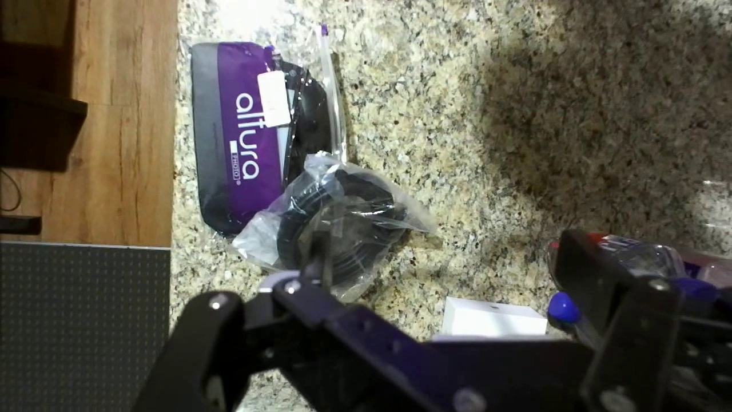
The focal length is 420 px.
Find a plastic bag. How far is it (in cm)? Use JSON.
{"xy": [267, 110], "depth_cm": 40.0}
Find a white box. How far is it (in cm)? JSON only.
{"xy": [476, 318], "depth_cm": 44.3}
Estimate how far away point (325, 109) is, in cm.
41.6
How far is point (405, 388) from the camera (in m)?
0.072
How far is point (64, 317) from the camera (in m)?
1.315
